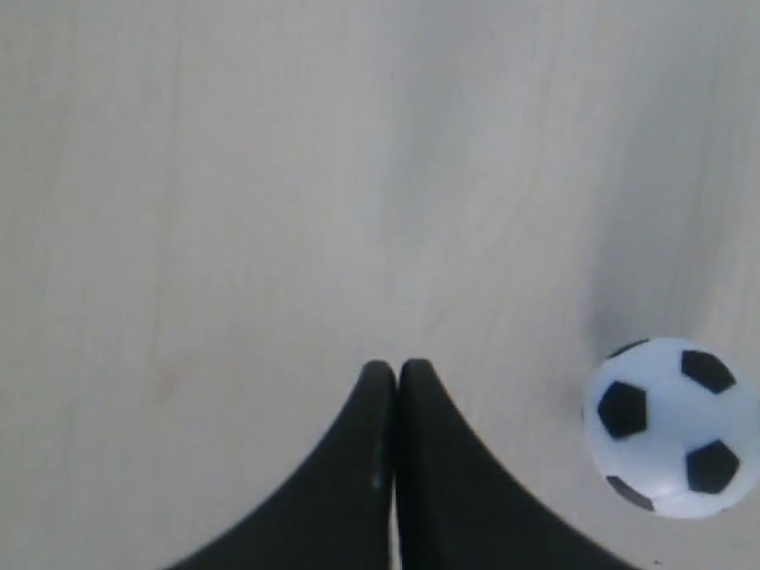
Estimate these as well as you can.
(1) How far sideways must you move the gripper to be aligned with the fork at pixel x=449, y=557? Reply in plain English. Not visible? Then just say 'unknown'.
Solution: unknown
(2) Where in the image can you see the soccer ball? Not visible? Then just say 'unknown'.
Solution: x=675, y=427
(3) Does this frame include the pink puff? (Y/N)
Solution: N
